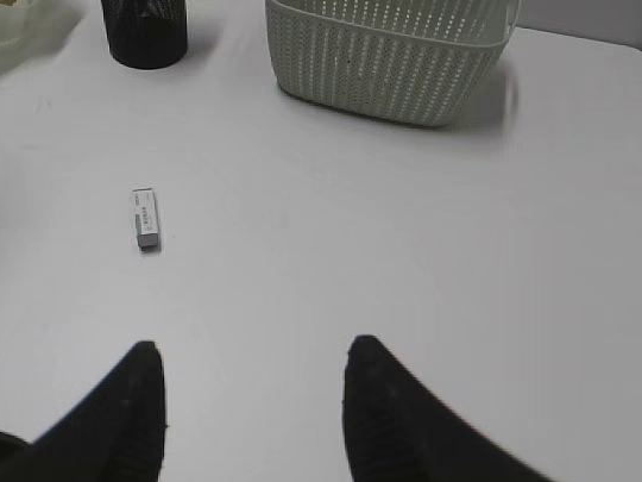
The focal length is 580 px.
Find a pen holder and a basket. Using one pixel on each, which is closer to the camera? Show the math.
Pen holder: at (144, 29), depth ≈ 52.6 cm
Basket: at (394, 54), depth ≈ 44.9 cm
Compare the depths: 44.9 < 52.6
Closer to the camera: basket
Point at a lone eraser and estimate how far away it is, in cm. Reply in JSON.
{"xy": [144, 219], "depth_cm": 41.3}
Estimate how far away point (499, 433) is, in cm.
34.1
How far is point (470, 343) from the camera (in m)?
0.376
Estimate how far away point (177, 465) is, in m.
0.323
